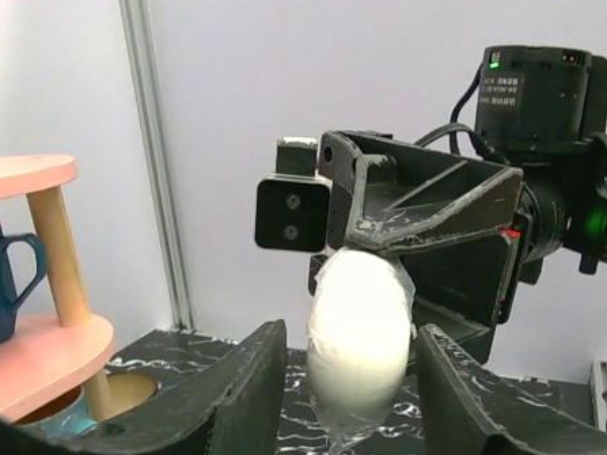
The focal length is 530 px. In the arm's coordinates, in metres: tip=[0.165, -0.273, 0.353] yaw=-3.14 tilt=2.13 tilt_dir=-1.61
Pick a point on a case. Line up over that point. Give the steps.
Case: pixel (357, 326)
Spot straight below the gripper: (349, 338)
Offset right in the image ≈ 0.003 m
Offset up in the image ≈ -0.024 m (as if seen from straight overhead; perspective puts the point's pixel above the landing spot)
Image right, in the arm's axes = (cos(yaw), sin(yaw)) = (cos(-3.14), sin(-3.14)) = (-1.000, -0.002)
Image up, in the arm's axes = (-sin(yaw), cos(yaw)) = (0.002, -1.000)
Move = offset right * image right + offset up * image up = 0.003 * (-1.000, -0.002) + (-0.024) * (0.002, -1.000) = (-0.003, 0.024) m
New position = tip + move = (0.165, -0.273) + (-0.003, 0.024) = (0.162, -0.249) m
Distance to move = sqrt((-0.003)^2 + 0.024^2) = 0.024 m
Lined up before moving (within 0.02 m)? 0.024 >= 0.02, so no
